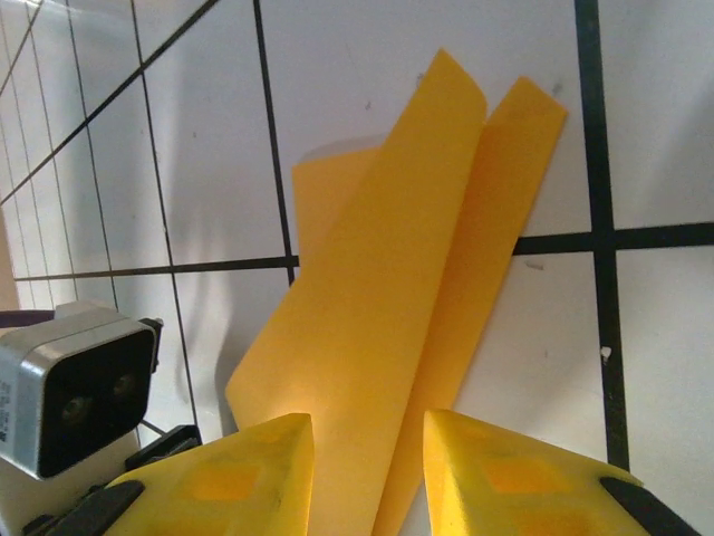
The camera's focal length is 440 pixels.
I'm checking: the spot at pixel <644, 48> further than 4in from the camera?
No.

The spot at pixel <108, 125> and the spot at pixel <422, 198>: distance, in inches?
About 9.4in.

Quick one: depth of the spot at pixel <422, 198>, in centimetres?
About 9.6cm.

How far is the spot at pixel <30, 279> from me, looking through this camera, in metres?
About 0.502m.

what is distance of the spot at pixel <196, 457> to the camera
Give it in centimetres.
About 7.1cm.

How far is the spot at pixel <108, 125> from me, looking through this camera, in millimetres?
About 259mm.

